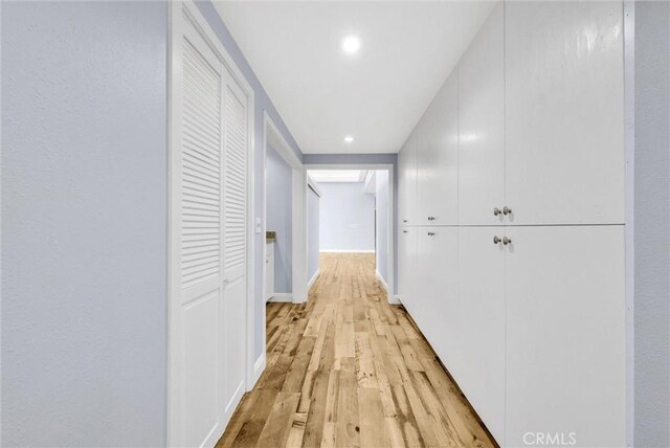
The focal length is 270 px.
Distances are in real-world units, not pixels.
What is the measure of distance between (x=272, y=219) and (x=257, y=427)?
10.2ft

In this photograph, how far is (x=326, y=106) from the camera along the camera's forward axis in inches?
100.0

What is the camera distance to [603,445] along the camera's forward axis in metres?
0.82

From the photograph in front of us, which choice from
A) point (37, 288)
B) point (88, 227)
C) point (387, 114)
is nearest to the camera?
point (37, 288)

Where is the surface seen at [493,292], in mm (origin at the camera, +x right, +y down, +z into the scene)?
(809, 350, 1371)

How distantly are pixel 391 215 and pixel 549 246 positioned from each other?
10.7 feet

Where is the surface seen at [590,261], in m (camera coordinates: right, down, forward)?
(0.81, 0.12, 0.85)

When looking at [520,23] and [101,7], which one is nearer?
[101,7]

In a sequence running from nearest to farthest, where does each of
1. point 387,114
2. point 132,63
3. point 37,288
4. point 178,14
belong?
1. point 37,288
2. point 132,63
3. point 178,14
4. point 387,114

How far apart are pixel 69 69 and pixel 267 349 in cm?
245

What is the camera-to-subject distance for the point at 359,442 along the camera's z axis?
1.43 m

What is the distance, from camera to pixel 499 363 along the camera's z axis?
1.31 meters

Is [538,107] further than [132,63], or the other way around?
[538,107]

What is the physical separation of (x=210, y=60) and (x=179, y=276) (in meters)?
1.06

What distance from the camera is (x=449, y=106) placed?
1983mm

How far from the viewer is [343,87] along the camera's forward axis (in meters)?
2.17

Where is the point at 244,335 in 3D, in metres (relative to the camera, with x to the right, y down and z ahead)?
(-0.60, 0.74, 1.78)

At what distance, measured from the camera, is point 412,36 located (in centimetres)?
156

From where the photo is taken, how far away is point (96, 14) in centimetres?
69

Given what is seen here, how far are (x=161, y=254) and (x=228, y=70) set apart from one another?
115cm

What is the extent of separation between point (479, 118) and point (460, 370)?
158 cm

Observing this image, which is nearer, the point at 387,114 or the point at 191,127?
the point at 191,127

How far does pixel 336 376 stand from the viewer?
6.73 ft
